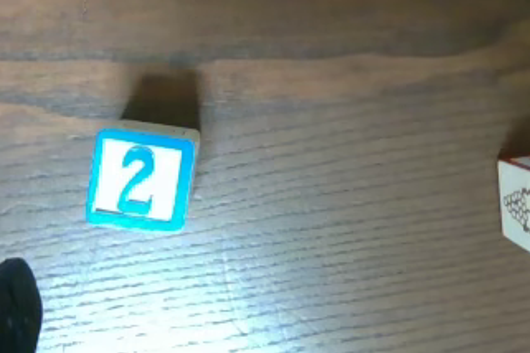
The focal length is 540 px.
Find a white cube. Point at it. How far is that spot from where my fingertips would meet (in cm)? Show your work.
Where the fingertips would meet: at (293, 296), depth ~ 9.5 cm
White cube: at (144, 150), depth ~ 16.2 cm
Ahead = object depth - fingertip depth = 16.2 - 9.5 = 6.7 cm
Right of the fingertips ~ -4.5 cm
Down from the fingertips ~ -1.9 cm
Straight-line distance = sqrt(ahead**2 + right**2 + down**2) = sqrt(6.7**2 + (-4.5)**2 + (-1.9)**2) = 8.3 cm
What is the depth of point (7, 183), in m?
0.19
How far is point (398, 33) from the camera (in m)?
0.20
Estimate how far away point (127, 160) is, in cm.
16.2
